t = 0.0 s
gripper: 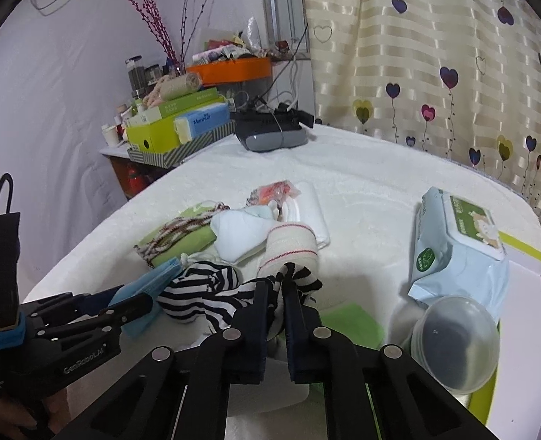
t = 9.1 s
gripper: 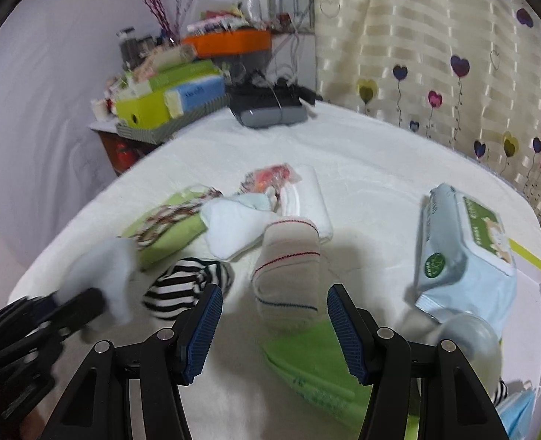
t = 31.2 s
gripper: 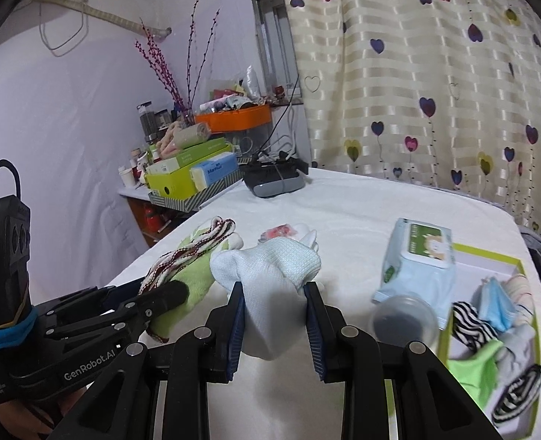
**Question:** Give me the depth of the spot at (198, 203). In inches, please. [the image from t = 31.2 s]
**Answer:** Approximately 23.4 inches

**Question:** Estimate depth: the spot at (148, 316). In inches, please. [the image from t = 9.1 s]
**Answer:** Approximately 6.4 inches

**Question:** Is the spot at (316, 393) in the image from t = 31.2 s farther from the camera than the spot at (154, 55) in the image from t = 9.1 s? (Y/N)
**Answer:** N

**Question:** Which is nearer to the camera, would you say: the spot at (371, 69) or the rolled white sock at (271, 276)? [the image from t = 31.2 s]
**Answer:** The rolled white sock at (271, 276)

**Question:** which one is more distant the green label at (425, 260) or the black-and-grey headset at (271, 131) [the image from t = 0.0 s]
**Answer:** The black-and-grey headset

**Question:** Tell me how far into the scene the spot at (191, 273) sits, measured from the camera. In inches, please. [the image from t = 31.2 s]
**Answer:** Approximately 6.2 inches

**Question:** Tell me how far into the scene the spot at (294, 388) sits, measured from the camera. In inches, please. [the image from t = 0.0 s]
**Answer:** Approximately 3.9 inches

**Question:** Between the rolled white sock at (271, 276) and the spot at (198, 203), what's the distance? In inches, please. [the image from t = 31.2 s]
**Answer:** Approximately 21.0 inches

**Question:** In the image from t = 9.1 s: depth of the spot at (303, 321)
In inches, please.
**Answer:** Approximately 5.5 inches

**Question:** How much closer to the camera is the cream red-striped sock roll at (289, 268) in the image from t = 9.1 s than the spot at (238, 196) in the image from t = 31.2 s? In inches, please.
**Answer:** 17.0 inches

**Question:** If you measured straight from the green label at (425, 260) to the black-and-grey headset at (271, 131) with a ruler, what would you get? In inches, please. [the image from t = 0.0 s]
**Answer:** Approximately 13.7 inches

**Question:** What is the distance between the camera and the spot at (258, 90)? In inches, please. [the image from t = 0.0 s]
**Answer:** Approximately 29.0 inches

